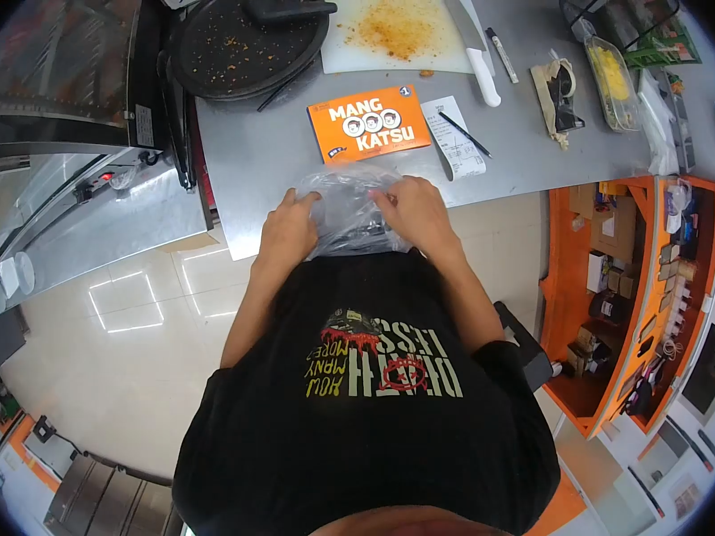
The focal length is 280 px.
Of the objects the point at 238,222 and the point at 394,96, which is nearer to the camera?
the point at 394,96

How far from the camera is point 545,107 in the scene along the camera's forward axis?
0.427 m

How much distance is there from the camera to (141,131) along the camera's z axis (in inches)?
12.28

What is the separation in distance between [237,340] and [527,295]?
1.797 metres

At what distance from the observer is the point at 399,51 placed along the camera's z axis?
387 millimetres

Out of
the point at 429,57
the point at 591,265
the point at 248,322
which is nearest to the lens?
the point at 248,322

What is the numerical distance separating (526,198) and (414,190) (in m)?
1.429

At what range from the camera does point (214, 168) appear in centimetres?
43.3

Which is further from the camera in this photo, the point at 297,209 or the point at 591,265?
the point at 591,265

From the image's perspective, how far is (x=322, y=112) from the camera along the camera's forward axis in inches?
14.60

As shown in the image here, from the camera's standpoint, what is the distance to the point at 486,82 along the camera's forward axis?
0.393 m

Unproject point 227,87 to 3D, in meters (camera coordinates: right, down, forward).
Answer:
(-0.215, -0.300, 0.345)

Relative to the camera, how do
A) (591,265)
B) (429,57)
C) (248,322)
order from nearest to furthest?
(248,322)
(429,57)
(591,265)

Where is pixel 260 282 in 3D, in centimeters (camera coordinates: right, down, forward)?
(-12.7, 1.9, 34.5)

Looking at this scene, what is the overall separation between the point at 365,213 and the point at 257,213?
19.7 centimetres

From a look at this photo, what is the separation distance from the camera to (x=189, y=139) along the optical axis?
401 mm

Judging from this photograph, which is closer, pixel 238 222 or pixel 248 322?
pixel 248 322

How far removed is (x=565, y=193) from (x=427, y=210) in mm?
1479

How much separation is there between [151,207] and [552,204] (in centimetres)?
177.9

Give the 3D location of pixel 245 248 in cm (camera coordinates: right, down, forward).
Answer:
(-20.7, -3.6, 47.9)

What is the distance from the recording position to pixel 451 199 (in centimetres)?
50.7

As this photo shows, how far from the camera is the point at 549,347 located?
5.209ft

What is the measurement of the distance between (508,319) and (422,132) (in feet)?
4.361
